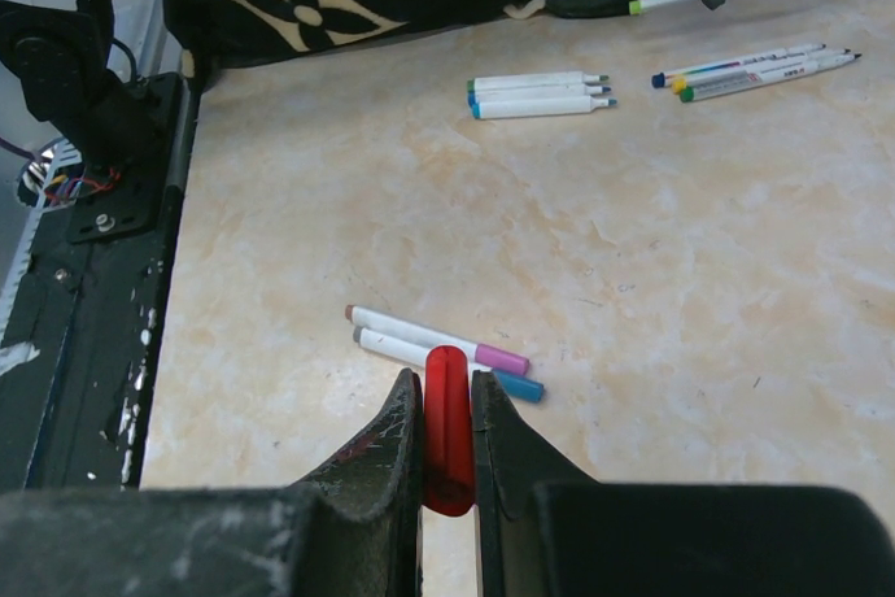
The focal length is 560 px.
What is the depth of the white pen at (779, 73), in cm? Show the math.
Actual size ≈ 13.9 cm
Edges: (679, 96), (860, 55)
Size in the image = √((860 − 679)² + (96 − 55)²) = 186 px
Depth = focal length × actual size ÷ size in the image = 560 × 13.9 ÷ 186 = 41.8 cm
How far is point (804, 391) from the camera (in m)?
0.298
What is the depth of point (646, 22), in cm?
47.7
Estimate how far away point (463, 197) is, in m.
0.407
